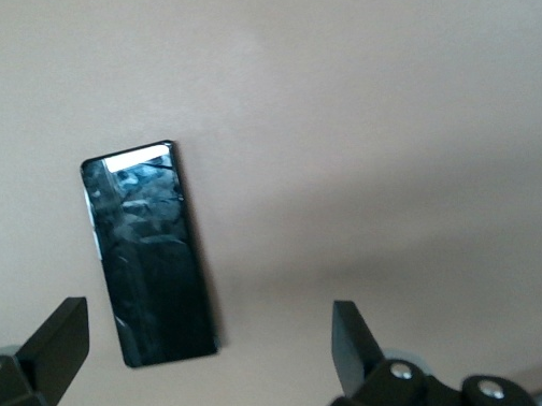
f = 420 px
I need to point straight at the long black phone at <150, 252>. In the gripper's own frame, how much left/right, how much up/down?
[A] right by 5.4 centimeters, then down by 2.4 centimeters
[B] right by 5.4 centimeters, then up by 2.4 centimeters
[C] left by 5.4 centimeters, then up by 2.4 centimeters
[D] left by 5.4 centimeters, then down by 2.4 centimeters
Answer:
[D] left by 5.4 centimeters, then down by 2.4 centimeters
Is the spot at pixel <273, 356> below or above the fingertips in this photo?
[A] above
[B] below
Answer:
[B] below
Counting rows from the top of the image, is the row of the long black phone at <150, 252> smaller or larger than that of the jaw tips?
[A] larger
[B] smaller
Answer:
[B] smaller
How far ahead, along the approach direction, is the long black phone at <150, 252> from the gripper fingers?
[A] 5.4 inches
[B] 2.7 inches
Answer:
[A] 5.4 inches
